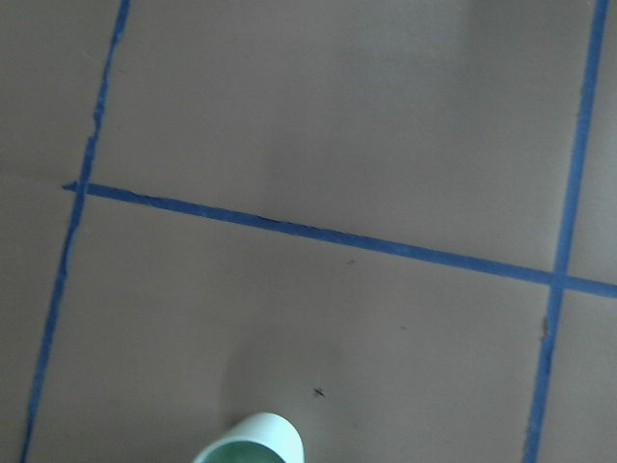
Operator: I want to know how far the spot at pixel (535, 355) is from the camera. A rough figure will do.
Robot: roughly 342 mm
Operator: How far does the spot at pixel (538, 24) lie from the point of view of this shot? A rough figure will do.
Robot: roughly 362 mm
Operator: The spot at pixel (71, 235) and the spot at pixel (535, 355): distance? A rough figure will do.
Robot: roughly 393 mm
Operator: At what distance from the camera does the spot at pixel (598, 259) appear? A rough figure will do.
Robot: roughly 343 mm
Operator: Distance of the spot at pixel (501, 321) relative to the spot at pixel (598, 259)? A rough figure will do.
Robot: roughly 88 mm
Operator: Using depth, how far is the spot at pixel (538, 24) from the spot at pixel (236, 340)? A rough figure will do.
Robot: roughly 357 mm
